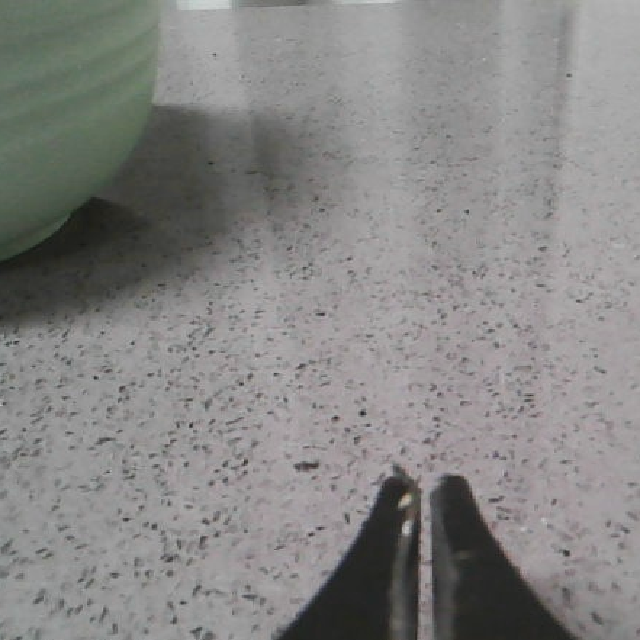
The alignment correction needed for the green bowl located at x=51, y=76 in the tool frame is 10.3cm left and 6.8cm up.
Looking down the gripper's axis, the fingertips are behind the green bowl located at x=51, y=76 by 11.8cm.
